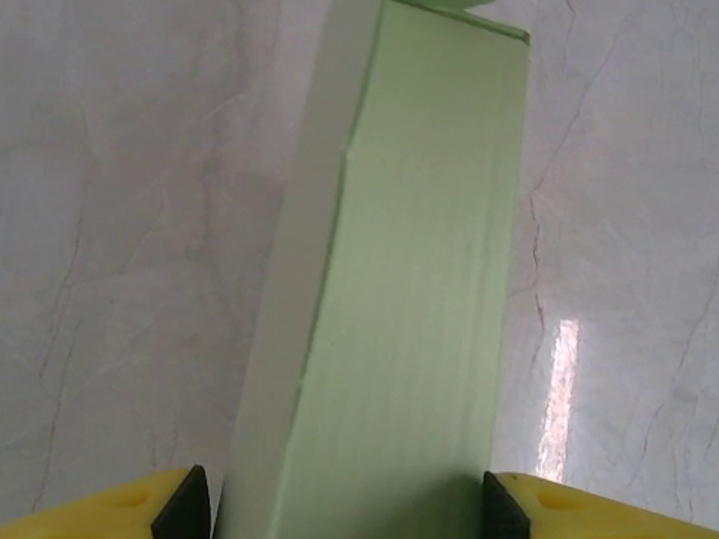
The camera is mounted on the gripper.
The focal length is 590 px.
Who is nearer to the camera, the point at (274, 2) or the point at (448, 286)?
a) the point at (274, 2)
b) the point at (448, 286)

b

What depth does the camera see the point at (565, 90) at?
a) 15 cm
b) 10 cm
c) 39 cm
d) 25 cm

d

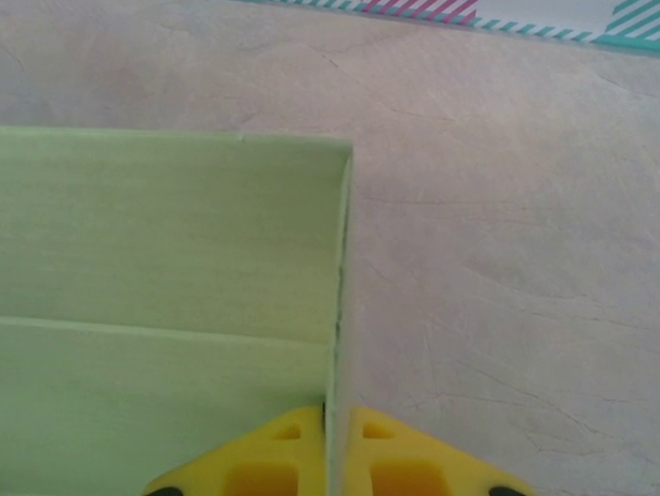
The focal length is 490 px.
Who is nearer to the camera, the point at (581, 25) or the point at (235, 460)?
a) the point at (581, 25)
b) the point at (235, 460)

b

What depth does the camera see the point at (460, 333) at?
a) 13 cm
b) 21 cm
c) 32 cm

b

